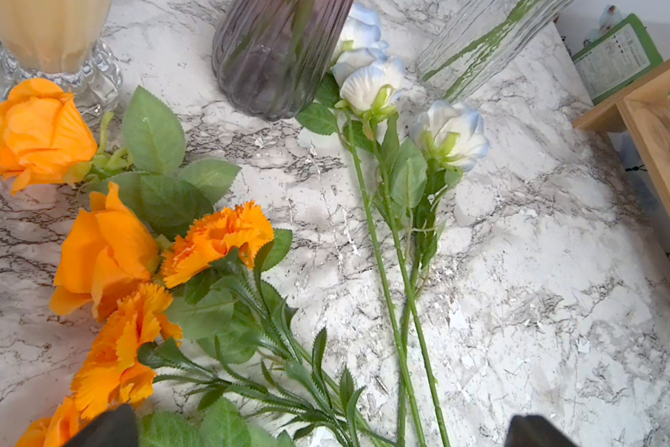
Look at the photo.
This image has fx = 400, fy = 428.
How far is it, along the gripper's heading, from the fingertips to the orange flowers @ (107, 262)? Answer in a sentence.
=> In the gripper's forward direction, the gap from the tips to the orange flowers @ (107, 262) measures 131 mm.
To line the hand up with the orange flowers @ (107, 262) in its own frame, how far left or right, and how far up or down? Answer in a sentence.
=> To center the orange flowers @ (107, 262) on the tool axis, the gripper moves 123 mm left and 44 mm down.
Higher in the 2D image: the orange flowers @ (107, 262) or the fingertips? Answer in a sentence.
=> In the 2D image, the orange flowers @ (107, 262) appears higher than the fingertips.
